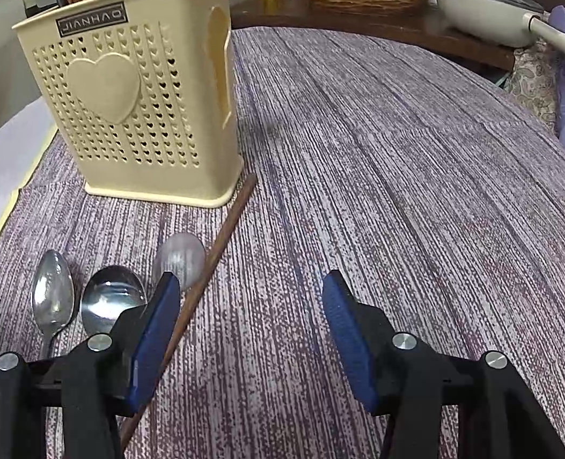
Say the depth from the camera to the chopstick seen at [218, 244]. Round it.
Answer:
20 centimetres
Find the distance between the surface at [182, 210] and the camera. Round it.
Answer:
23 centimetres
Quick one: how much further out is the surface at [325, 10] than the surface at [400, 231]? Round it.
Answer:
48 centimetres
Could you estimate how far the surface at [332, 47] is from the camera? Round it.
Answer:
47 centimetres
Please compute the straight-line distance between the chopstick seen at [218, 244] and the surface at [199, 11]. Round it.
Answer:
14 centimetres
